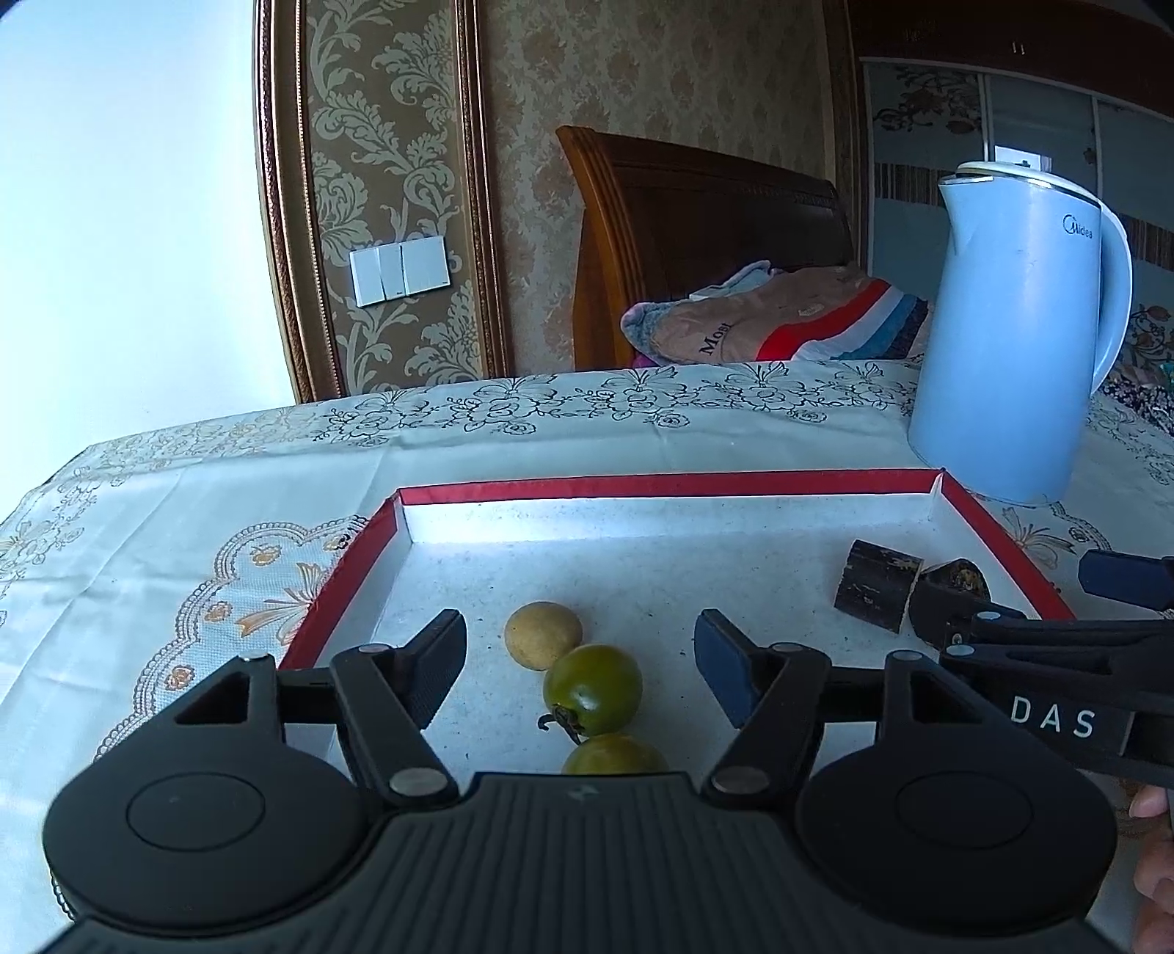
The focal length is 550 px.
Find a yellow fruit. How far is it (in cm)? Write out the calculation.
Location: (544, 635)
Endpoints: (511, 657), (570, 609)
Span in the image = sqrt((570 - 511)^2 + (657 - 609)^2) = 76 px
True span: about 3.1 cm
Depth = focal length * true span / span in the image = 550 * 3.1 / 76 = 22.4 cm
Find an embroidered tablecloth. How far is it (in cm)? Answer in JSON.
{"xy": [221, 514], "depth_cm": 34.0}
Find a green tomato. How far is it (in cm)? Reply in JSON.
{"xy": [593, 688], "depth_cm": 17.8}
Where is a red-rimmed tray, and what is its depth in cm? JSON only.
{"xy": [742, 483], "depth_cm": 28.5}
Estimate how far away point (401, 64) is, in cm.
66.5
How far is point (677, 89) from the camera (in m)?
1.233
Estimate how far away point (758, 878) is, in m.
0.043
